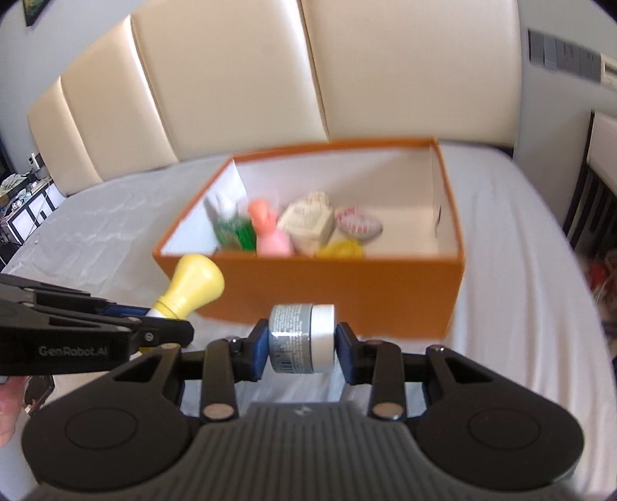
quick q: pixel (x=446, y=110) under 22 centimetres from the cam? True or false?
False
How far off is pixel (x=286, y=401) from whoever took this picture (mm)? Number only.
247
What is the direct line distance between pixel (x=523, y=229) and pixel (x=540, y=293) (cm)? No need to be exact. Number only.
12
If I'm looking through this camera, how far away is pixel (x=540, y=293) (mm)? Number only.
246
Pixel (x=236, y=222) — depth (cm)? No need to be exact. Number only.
35
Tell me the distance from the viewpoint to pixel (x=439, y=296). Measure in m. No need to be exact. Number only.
0.20
